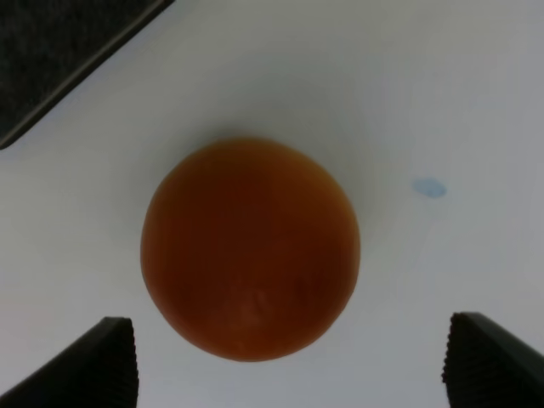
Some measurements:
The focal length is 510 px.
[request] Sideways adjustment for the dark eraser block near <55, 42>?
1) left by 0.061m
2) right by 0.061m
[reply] 1
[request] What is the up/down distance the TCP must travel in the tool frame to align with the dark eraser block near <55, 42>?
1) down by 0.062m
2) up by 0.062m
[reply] 2
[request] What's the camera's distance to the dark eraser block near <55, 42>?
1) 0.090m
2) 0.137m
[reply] 2
